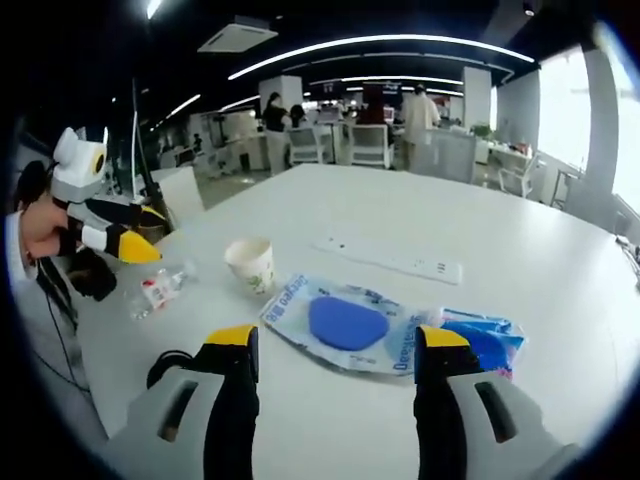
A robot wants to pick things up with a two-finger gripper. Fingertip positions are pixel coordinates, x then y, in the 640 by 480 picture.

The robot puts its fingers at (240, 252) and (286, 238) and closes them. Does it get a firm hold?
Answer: No

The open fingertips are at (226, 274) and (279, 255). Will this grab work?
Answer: Yes

